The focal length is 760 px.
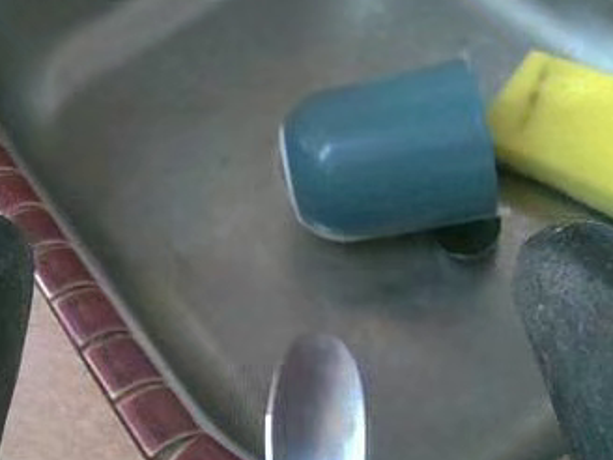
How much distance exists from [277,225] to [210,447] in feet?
0.68

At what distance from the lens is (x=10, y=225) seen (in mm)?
91

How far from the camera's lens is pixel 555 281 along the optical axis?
9.3 cm

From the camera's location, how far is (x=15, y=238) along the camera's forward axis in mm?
90

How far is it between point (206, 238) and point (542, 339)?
297 mm

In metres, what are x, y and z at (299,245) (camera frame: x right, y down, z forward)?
(-0.004, 0.008, 0.378)

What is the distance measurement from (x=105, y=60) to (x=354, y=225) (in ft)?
0.64

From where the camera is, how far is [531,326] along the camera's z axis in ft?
0.33

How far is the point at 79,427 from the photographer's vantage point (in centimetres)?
18.5

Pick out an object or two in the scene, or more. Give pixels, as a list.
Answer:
- yellow sponge (598,131)
- blue cup (387,150)

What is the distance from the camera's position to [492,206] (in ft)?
1.15

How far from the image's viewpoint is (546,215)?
0.38 m

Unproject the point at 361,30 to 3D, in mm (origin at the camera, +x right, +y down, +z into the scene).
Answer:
(33, -123, 464)

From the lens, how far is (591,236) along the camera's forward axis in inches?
3.71
